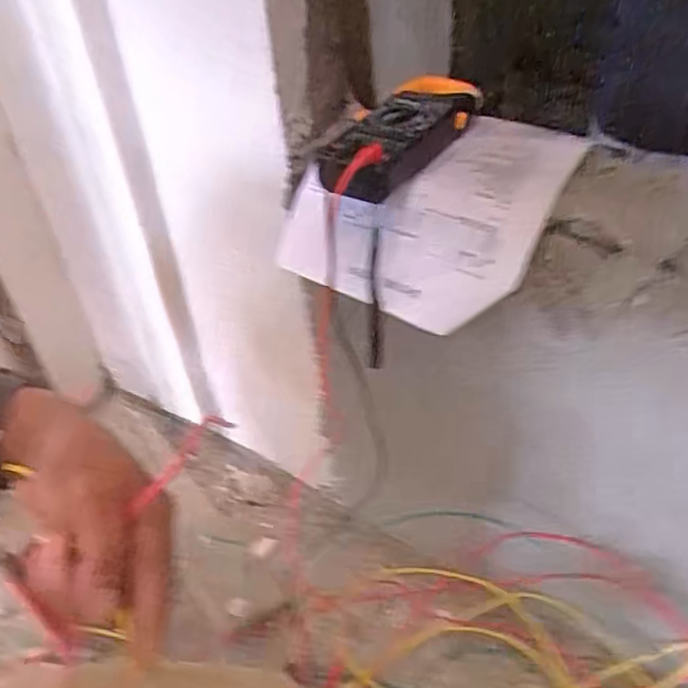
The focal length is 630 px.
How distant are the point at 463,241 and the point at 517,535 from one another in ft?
1.198

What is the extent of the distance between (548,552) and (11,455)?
53.4 centimetres

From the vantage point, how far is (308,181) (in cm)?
53.8

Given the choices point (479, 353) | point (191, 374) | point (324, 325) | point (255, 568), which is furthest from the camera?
point (191, 374)

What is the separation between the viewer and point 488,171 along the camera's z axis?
1.640 feet

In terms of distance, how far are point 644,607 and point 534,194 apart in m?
0.435

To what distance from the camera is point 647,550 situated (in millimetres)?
596

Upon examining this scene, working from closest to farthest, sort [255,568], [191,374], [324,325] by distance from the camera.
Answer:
[324,325]
[255,568]
[191,374]

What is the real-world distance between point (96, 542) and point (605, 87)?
691mm

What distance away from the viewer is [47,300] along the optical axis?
0.958 metres

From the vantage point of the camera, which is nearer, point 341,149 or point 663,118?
point 341,149

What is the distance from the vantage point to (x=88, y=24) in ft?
2.053

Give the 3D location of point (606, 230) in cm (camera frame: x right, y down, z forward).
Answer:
(18.8, -8.2, 45.5)

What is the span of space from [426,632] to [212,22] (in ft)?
2.228

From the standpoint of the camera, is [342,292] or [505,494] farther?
[505,494]

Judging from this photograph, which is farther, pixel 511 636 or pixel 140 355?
pixel 140 355

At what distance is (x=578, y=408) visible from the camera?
21.20 inches

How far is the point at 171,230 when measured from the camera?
786 mm

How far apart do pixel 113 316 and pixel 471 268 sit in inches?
25.29

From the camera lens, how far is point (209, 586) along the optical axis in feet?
2.653

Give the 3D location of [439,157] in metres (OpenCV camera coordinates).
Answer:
(0.080, -0.157, 0.528)

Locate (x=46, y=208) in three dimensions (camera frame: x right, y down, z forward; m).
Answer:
(-0.408, -0.186, 0.864)

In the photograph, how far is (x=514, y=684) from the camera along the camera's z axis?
70.6 cm
